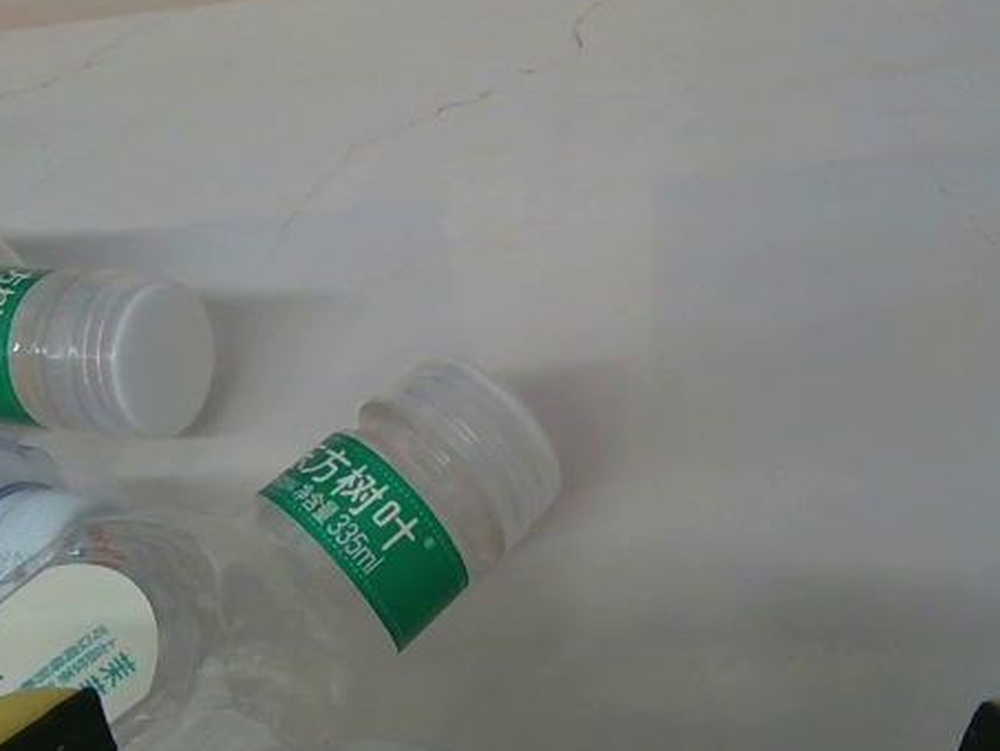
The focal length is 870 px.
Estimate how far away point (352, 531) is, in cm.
14.8
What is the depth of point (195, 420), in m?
0.233
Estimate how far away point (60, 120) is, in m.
0.351
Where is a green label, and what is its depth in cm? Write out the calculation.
Location: (343, 493)
Edges: (307, 458), (441, 608)
Span in pixels = √((441 - 307)² + (608 - 458)²) = 201 px
Actual span ≈ 3.6 cm
Depth = focal length · actual span / span in pixels = 870 · 3.6 / 201 = 15.6 cm
